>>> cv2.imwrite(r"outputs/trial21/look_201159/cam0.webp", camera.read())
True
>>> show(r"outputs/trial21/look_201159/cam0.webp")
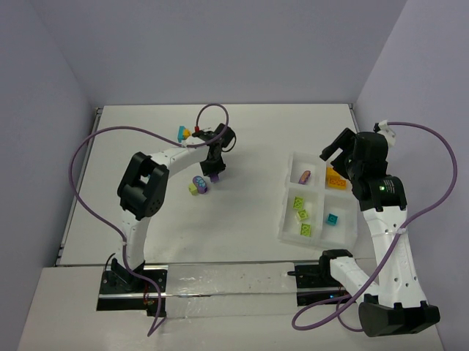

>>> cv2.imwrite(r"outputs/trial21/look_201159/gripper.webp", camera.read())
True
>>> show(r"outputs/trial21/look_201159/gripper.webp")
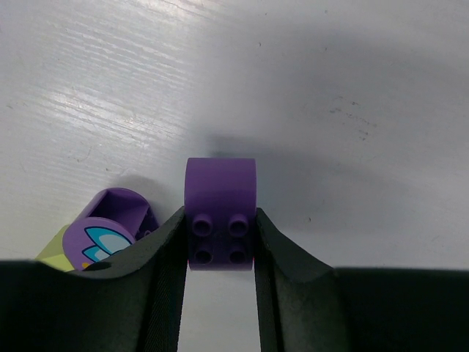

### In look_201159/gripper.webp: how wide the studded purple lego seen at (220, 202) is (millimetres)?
around 30 millimeters

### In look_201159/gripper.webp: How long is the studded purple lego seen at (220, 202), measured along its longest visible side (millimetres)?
around 50 millimeters

